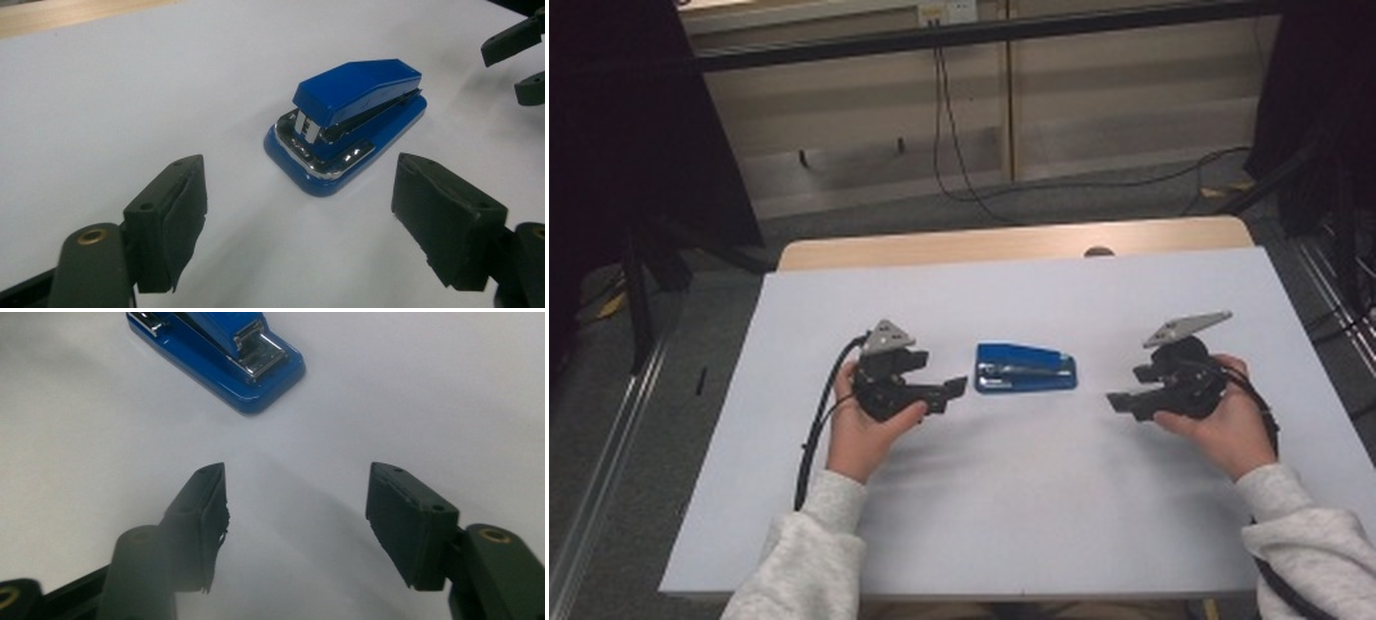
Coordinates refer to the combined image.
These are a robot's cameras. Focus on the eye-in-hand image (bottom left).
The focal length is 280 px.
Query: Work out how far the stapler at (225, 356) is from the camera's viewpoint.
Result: 150 millimeters
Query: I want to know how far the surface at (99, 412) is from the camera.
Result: 164 millimeters
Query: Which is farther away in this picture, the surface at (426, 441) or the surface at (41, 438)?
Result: the surface at (41, 438)
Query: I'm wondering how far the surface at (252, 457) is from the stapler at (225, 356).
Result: 57 millimeters
